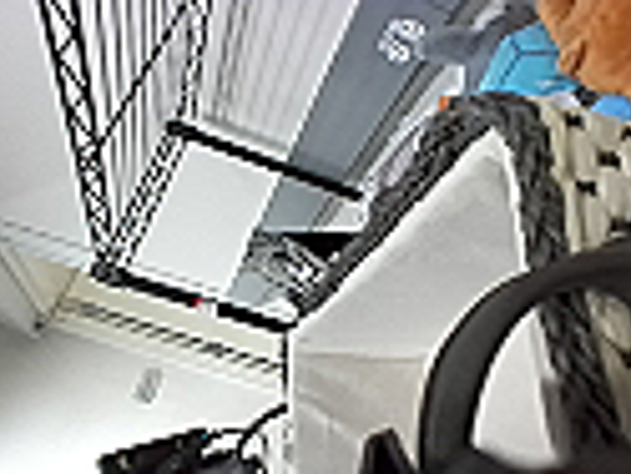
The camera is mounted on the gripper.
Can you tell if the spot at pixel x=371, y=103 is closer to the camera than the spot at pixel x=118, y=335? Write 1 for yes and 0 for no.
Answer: 1
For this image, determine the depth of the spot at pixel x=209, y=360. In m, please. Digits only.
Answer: 2.853
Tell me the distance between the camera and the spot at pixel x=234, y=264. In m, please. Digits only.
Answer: 1.424
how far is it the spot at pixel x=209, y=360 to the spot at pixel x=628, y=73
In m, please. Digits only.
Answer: 2.849
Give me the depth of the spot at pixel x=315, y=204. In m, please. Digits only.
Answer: 0.985
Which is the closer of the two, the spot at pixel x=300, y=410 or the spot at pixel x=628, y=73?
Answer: spot at pixel x=628, y=73
